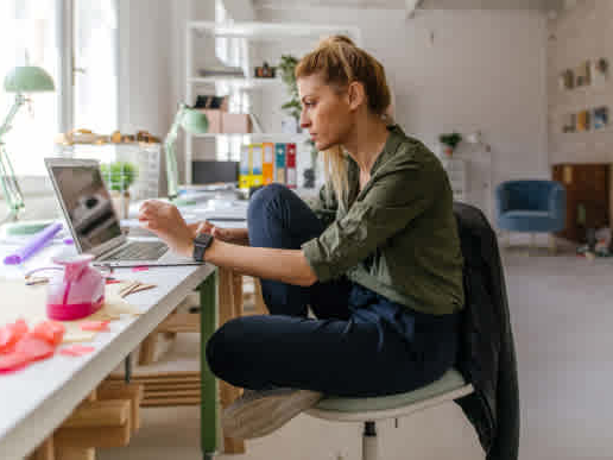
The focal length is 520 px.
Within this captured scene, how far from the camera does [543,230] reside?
5.53 metres

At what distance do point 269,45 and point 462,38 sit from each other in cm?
271

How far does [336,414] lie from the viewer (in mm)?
935

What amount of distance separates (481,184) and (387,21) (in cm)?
261

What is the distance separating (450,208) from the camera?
1.01 metres

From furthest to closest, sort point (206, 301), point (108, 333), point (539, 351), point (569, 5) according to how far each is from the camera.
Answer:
point (569, 5) → point (539, 351) → point (206, 301) → point (108, 333)

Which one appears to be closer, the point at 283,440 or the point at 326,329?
the point at 326,329

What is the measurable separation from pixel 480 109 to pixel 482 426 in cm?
675

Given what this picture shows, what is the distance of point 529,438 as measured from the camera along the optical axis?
1689 millimetres

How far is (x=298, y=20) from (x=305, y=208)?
6.44 m

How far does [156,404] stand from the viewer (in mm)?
1761

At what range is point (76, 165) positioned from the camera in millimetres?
1379

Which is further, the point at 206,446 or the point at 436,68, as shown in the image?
the point at 436,68

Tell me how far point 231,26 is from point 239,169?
1.12m

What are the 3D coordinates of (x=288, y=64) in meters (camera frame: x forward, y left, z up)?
(3.77, 0.13, 1.20)

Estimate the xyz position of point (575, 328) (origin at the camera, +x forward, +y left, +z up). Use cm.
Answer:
(289, -155, -57)

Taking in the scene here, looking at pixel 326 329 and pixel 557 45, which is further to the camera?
pixel 557 45

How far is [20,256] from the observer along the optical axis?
3.74ft

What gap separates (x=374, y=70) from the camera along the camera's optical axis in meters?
1.13

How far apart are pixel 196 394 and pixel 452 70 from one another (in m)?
6.43

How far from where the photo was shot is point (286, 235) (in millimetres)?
1237

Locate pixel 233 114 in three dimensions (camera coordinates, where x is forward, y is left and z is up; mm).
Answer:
(3713, 517, 823)

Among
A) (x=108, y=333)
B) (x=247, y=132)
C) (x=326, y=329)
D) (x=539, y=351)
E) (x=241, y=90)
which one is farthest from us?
(x=241, y=90)
